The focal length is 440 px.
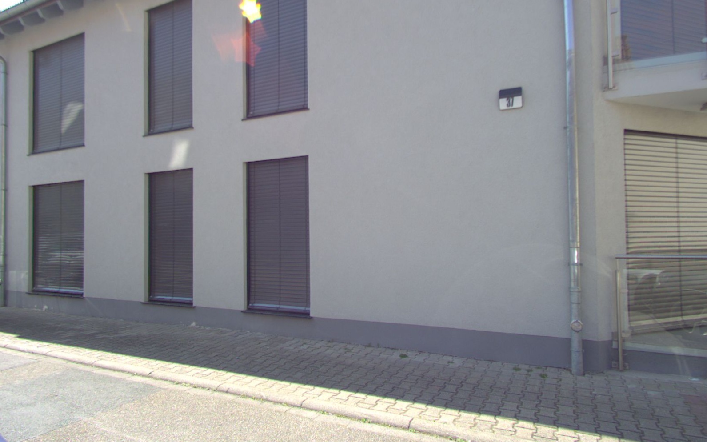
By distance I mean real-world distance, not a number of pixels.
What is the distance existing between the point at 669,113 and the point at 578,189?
62.2 inches

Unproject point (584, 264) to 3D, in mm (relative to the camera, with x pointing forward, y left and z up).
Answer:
(4671, -2372, -438)

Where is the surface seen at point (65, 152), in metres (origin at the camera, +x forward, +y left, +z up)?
(8.70, 5.81, 1.35)

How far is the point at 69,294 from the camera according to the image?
8.83m

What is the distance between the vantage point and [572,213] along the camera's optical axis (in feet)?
15.5

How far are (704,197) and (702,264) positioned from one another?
82cm

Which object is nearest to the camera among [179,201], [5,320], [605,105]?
[605,105]

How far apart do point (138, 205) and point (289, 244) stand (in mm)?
3203

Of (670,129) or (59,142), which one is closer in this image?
(670,129)

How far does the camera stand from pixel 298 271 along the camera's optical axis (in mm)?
6259

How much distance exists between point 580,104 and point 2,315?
1037 centimetres

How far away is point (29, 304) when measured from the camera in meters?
9.13

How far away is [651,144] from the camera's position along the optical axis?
4.96m

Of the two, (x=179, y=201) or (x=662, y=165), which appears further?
(x=179, y=201)

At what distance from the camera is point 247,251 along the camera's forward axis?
676 centimetres

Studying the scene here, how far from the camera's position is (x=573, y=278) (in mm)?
4782

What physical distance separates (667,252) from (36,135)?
1139 cm

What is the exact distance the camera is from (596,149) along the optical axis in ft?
15.4

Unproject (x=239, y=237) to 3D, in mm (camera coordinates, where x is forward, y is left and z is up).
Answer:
(6738, 1756, -241)

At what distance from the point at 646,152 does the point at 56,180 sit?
1002cm

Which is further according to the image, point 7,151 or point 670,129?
point 7,151

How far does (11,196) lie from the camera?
31.1 ft

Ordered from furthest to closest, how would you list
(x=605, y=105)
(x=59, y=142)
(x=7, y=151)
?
1. (x=7, y=151)
2. (x=59, y=142)
3. (x=605, y=105)
